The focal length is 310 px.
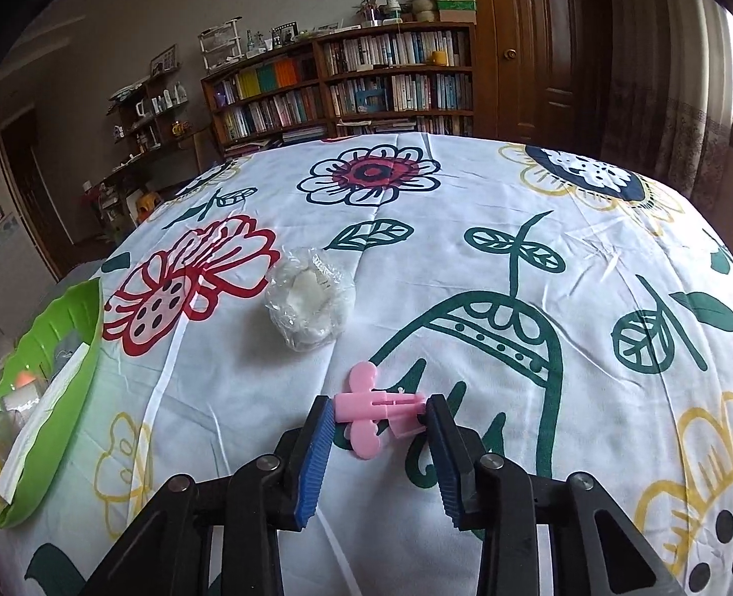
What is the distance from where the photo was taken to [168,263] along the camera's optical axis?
9.72 inches

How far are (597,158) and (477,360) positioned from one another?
1.985m

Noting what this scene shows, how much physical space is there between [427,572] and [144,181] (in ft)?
10.704

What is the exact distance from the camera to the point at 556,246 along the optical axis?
182 millimetres

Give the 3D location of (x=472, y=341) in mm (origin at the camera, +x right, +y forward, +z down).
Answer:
(51, 142, 21)

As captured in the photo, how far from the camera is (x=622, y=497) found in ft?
0.237

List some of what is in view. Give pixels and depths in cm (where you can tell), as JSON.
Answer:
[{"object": "pink plastic clip", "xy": [365, 401], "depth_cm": 12.5}, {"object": "clear-wrapped white ball", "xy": [309, 299]}]

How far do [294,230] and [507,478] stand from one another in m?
0.222

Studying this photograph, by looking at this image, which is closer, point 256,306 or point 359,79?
point 256,306

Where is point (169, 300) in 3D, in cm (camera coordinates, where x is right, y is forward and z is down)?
(-15.4, 20.6, -0.1)

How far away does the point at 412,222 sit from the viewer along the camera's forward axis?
0.721 ft

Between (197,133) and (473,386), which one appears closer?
(473,386)

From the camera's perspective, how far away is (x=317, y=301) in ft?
0.469

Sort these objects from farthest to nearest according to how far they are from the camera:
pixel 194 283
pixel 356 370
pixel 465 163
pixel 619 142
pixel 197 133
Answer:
pixel 197 133
pixel 619 142
pixel 465 163
pixel 194 283
pixel 356 370

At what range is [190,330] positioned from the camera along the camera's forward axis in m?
0.178

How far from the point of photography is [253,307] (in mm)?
182

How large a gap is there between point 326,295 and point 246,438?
76mm

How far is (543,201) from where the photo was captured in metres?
0.225
